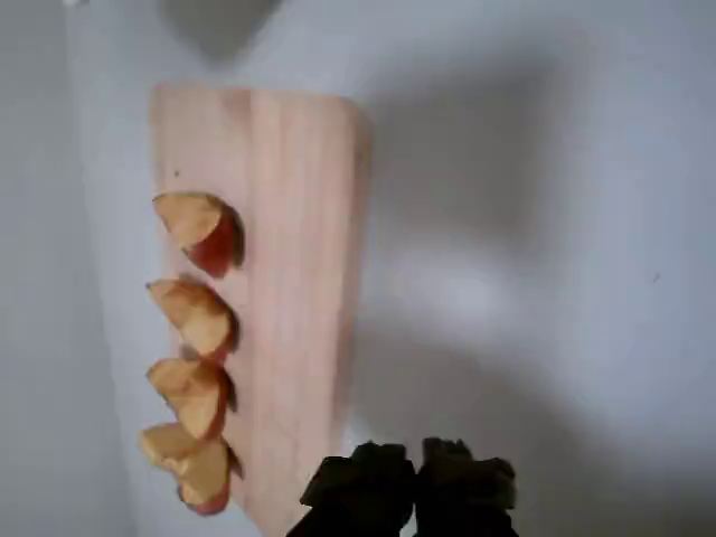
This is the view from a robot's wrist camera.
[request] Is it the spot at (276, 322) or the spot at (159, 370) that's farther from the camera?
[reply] spot at (159, 370)
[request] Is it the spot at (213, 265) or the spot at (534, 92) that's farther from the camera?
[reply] spot at (213, 265)
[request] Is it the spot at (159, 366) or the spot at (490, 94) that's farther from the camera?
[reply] spot at (159, 366)
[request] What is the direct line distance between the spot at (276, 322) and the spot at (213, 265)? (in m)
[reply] 0.034
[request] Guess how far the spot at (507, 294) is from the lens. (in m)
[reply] 0.092
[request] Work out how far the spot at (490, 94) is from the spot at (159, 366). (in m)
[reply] 0.183
